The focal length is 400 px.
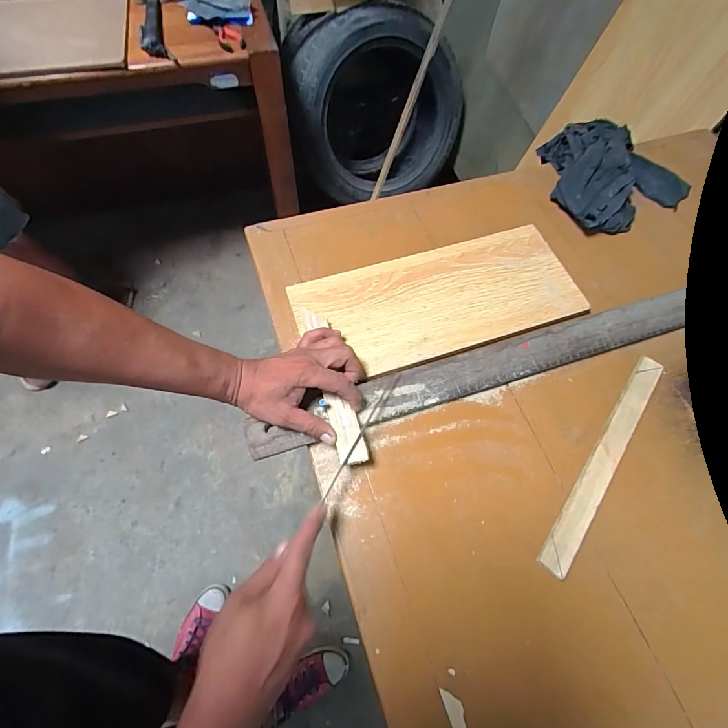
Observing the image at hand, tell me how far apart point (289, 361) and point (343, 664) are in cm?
90.2

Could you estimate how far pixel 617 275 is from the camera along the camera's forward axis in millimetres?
573

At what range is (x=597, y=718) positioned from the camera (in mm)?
353

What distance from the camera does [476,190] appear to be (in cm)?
62.4

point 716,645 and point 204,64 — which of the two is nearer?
point 716,645

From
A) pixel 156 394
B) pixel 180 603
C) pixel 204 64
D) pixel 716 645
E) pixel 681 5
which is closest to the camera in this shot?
pixel 716 645

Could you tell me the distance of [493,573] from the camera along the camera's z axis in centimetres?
39.5

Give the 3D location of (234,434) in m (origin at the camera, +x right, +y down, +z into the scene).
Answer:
(-0.410, 0.224, 1.267)

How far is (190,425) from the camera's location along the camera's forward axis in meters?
1.269

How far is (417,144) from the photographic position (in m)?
1.528

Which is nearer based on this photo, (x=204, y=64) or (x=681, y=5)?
(x=681, y=5)

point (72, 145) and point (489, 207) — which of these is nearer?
point (489, 207)

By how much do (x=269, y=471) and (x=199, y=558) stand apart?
0.948 ft

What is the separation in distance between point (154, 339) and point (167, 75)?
893 mm

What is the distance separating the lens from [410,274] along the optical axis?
1.783 feet

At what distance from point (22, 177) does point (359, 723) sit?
168.5 cm

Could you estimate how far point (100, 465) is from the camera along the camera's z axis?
1.196 meters

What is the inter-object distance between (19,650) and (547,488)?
0.634 m

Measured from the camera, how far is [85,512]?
1.140 meters

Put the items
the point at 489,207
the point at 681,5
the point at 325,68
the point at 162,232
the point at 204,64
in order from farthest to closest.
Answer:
the point at 162,232, the point at 325,68, the point at 204,64, the point at 681,5, the point at 489,207

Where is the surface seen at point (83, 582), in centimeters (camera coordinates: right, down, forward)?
(-74.3, 57.7, 105.8)

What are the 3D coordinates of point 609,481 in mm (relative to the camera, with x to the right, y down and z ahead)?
(263, 127, 429)

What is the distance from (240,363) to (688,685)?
0.518 m
